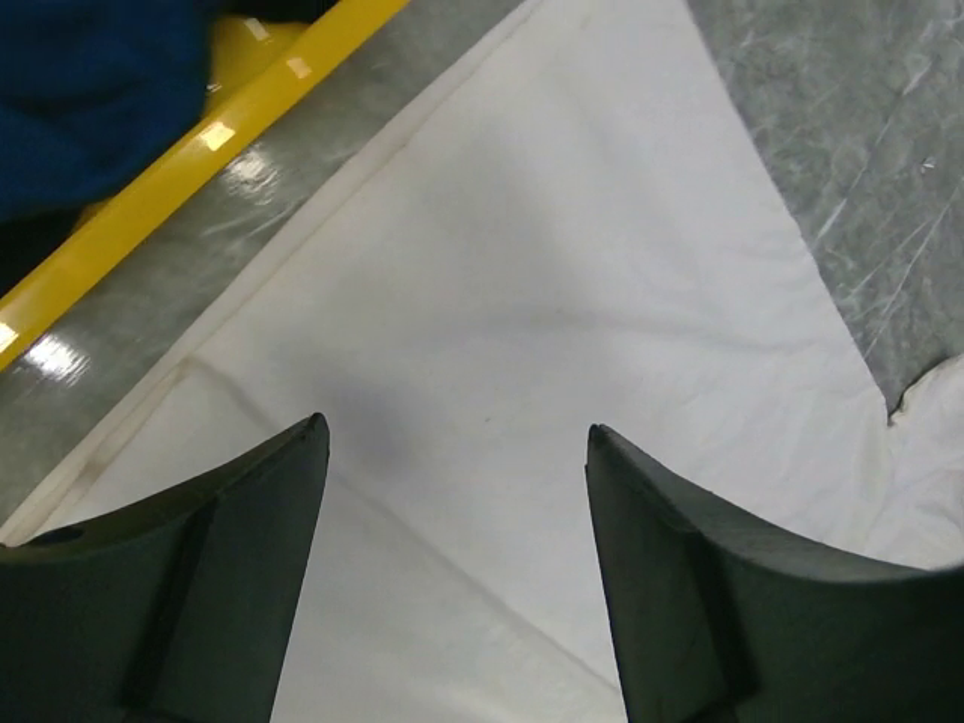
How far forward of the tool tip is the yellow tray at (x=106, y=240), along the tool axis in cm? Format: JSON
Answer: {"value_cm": 4.3}
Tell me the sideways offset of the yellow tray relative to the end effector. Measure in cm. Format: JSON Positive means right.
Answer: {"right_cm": -9.5}
